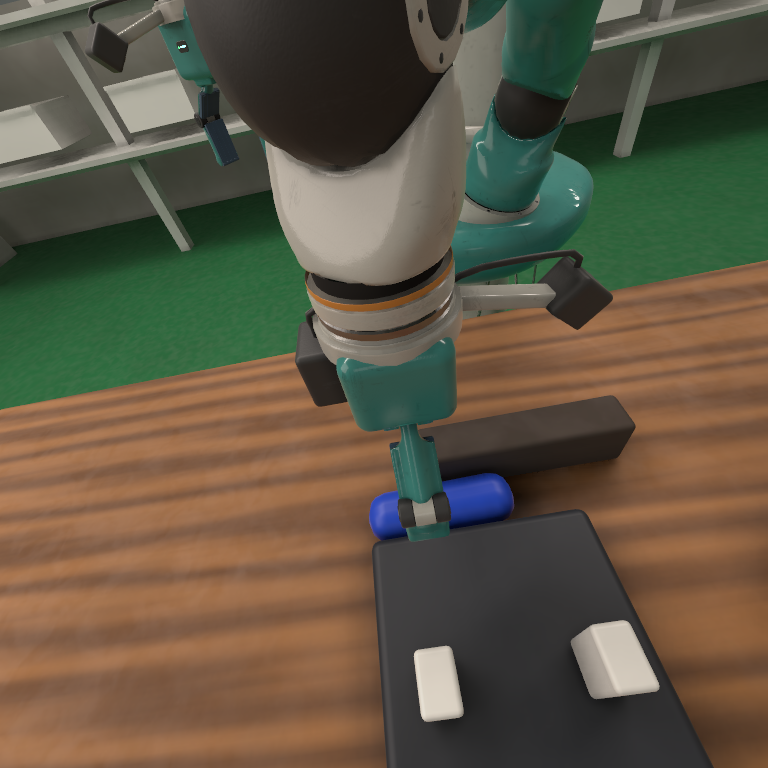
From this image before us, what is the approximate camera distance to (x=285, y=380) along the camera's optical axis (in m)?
0.50

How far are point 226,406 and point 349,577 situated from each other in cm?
28.8

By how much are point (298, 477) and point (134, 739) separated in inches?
8.87

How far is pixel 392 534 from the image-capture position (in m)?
0.31

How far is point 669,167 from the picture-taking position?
2557 mm

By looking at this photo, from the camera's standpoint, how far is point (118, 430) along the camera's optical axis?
0.49 metres

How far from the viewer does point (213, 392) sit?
513 mm

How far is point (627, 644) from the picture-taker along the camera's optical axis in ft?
0.62

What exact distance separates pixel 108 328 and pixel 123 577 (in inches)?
101.56

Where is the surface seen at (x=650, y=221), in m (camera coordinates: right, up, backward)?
(1.577, 0.962, -2.127)

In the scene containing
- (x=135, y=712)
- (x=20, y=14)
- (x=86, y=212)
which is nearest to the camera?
(x=135, y=712)

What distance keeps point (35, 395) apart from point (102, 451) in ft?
7.10

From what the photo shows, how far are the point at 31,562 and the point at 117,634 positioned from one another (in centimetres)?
15.3

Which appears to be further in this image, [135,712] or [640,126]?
[640,126]

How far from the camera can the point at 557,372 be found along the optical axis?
0.43 meters

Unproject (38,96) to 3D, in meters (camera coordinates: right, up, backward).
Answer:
(-2.926, 2.434, -3.042)

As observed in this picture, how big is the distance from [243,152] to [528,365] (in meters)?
4.05

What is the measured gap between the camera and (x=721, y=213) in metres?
2.06

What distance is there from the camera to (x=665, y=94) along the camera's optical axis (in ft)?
11.35

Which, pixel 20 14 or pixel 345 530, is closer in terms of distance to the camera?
pixel 345 530

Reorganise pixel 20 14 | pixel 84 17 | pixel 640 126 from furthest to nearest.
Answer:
pixel 640 126 > pixel 84 17 > pixel 20 14

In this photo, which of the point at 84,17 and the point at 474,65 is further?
the point at 84,17

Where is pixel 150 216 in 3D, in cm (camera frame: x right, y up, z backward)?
(-246.7, 176.9, -379.6)
